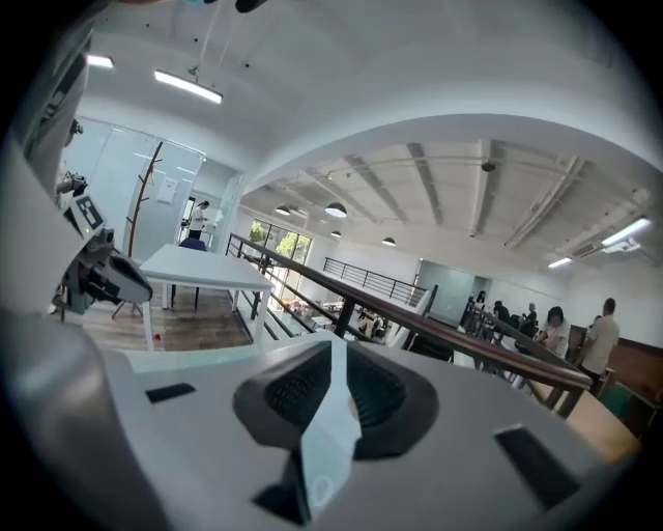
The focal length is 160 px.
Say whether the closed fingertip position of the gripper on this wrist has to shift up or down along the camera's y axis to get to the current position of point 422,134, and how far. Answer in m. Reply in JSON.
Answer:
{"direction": "up", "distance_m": 0.960}

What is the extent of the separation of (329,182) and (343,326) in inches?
204.66

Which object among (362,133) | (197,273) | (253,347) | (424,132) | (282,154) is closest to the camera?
(253,347)

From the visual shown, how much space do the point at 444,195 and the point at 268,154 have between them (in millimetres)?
4748

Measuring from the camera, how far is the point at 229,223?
9.971 ft

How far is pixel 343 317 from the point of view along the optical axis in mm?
923

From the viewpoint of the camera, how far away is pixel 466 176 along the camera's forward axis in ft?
8.847

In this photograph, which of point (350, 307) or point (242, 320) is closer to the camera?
point (350, 307)

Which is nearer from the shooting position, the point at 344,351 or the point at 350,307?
the point at 344,351

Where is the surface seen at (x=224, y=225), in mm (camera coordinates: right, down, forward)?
(-2533, -880, 3034)

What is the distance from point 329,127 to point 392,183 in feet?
11.746

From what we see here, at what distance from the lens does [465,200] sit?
3.529 metres

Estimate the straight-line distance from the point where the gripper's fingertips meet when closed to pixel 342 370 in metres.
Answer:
0.537

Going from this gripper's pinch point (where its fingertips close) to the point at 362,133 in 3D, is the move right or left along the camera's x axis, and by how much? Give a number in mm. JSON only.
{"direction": "right", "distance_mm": 209}

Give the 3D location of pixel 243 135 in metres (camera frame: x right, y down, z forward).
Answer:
(-1.999, -2.787, 2.509)

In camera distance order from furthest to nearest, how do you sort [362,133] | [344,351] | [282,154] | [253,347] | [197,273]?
[282,154] > [362,133] > [197,273] > [344,351] > [253,347]

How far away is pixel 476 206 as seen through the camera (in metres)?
3.250

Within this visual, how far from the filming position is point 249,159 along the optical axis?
285.4 centimetres

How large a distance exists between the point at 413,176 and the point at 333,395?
4674 millimetres

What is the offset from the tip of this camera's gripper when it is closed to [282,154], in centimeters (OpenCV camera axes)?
(-85.4, -180.2, 199.7)

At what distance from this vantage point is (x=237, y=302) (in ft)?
6.831

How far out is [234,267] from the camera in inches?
55.95

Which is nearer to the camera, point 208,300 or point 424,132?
point 424,132

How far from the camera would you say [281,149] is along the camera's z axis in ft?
7.276

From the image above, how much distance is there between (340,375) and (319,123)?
2409mm

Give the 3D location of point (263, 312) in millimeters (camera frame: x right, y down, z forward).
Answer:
(-665, 438, 1317)

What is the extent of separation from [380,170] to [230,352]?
480.5 cm
